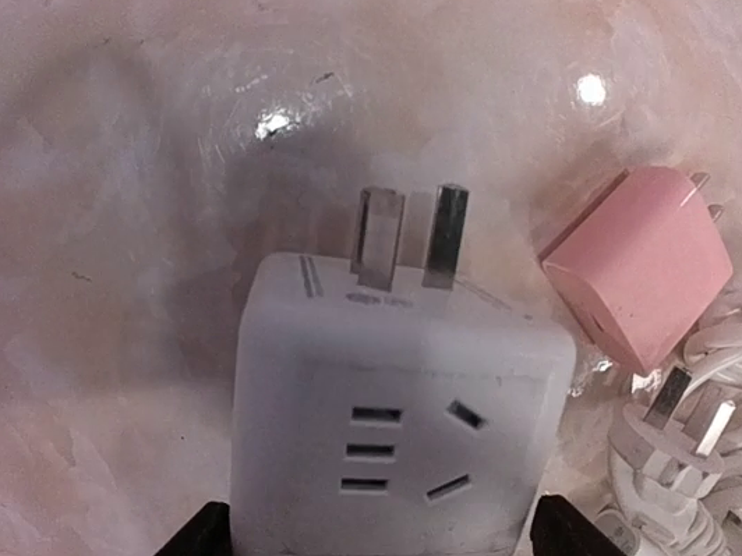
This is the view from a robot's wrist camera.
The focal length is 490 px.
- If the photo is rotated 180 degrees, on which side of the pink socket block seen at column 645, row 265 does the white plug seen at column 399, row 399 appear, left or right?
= right
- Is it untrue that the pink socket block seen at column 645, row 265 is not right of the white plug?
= yes
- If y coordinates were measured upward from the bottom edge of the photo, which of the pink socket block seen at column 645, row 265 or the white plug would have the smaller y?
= the white plug
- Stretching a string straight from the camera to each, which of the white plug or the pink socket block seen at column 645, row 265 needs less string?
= the white plug
